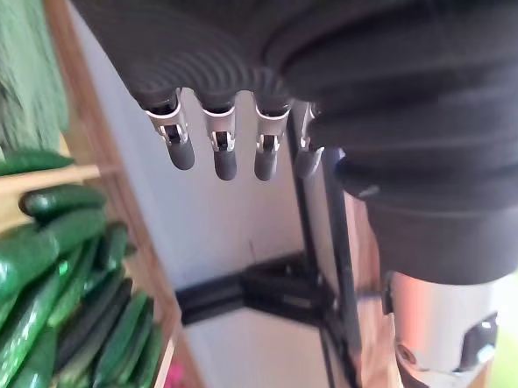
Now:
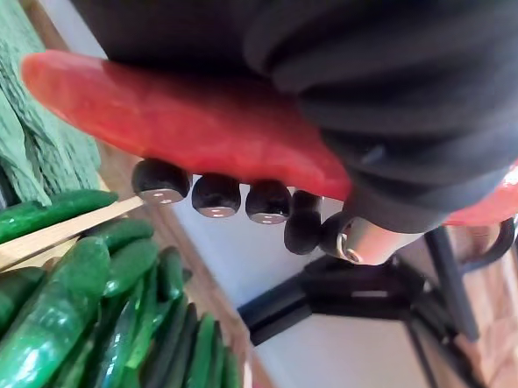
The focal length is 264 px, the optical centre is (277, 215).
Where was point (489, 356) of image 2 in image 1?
[368, 367]
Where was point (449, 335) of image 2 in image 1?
[343, 344]
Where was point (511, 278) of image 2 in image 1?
hidden
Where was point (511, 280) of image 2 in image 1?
hidden
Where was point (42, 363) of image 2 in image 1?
out of view
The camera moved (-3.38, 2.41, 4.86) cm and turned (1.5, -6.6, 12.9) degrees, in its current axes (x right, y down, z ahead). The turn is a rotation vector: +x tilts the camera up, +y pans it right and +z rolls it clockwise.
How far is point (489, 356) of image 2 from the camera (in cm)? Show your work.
Match in image 1: (368, 367)
Lens distortion: small
With the camera's turn undone = (368, 367) rotated by (-1.5, 6.6, -12.9) degrees = (441, 356)
Parallax in x = 441 - 489 = -48 px
Pixels from centre = 441 - 277 = 164 px
Depth = (focal length * move right - pixels from centre * move ahead) / parallax = (264 * (-3.38) - 164 * 4.86) / (-48) = (-892.32 - 797.04) / (-48) = -1689.36 / (-48) = 35.2 cm
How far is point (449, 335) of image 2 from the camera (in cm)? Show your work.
Match in image 1: (343, 344)
Lens distortion: small
With the camera's turn undone = (343, 344) rotated by (-1.5, 6.6, -12.9) degrees = (407, 336)
Parallax in x = 407 - 449 = -42 px
Pixels from centre = 407 - 277 = 130 px
Depth = (focal length * move right - pixels from centre * move ahead) / parallax = (264 * (-3.38) - 130 * 4.86) / (-42) = (-892.32 - 631.8) / (-42) = -1524.12 / (-42) = 36.3 cm
